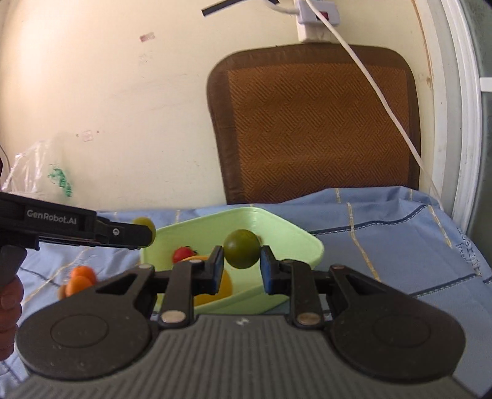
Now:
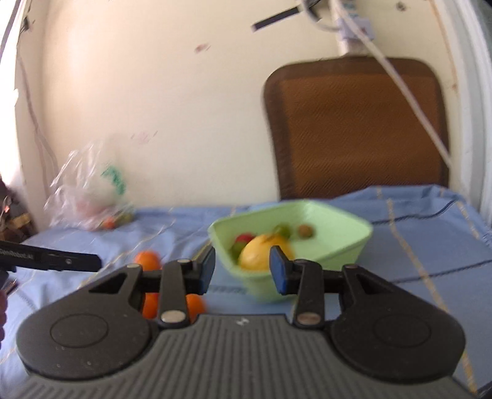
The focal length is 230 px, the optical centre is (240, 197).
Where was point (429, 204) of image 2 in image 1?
[395, 208]
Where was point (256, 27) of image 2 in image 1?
[205, 12]
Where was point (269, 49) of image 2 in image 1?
[218, 37]
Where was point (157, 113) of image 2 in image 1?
[100, 109]
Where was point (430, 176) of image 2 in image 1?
[397, 176]
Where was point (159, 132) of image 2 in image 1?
[102, 130]
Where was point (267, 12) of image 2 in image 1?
out of view
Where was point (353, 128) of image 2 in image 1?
[309, 123]
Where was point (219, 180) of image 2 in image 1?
[162, 181]
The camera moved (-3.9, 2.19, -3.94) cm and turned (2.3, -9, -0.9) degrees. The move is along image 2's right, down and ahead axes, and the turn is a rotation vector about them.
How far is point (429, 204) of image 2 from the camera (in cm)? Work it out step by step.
Same point in image 1: (395, 208)
Lens distortion: too large to triangulate
Estimated depth ~ 32.6 cm
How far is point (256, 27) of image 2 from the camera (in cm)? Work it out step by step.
Same point in image 1: (205, 12)
Lens distortion: too large to triangulate
Estimated depth ~ 38.1 cm
